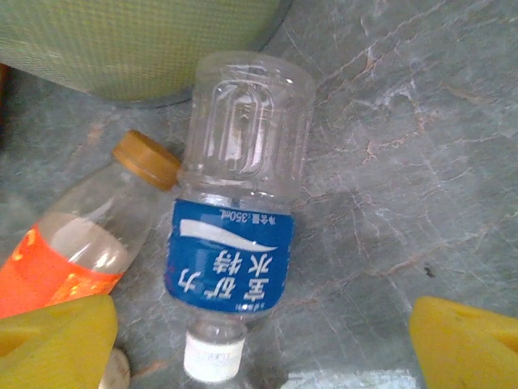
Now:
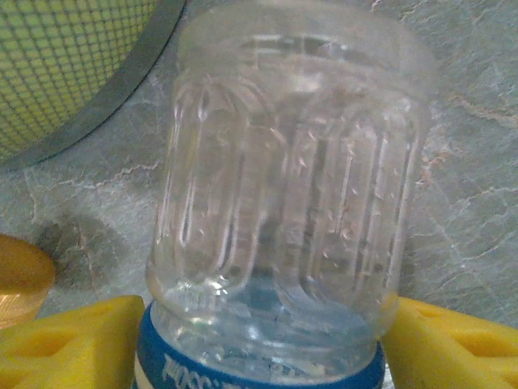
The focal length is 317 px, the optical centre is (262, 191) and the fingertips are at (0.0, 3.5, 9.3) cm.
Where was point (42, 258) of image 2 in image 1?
[176, 158]
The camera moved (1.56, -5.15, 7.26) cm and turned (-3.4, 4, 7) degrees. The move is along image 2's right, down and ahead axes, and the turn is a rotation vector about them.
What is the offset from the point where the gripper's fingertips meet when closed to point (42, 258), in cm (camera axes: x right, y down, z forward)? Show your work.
In image 1: (176, 158)
Lens distortion: small
Corrected for the turn = (176, 158) rotated by (3.4, -4, -7) degrees = (146, 150)
Shift in y = 150 − 258 = -108 px
Pixels from centre = 150 − 191 = -41 px
Depth = (focal length × move down − pixels from centre × move ahead) ÷ shift = (317 × (-5.15) − (-41) × 7.26) ÷ (-108) = (-1632.55 − (-297.66)) ÷ (-108) = -1334.89 ÷ (-108) = 12.4 cm
Right of the camera = (x − centre x) × depth ÷ focal length = (42 − 262) × 12.4 ÷ 317 = -8.6 cm
Down from the camera = (y − centre y) × depth ÷ focal length = (258 − 191) × 12.4 ÷ 317 = 2.6 cm
Offset = (right, down, depth) − fingertips = (-8.6, 2.6, 12.4) − (0.0, 3.5, 9.3) = (-8.6, -0.9, 3.1) cm
Between the fingers? no
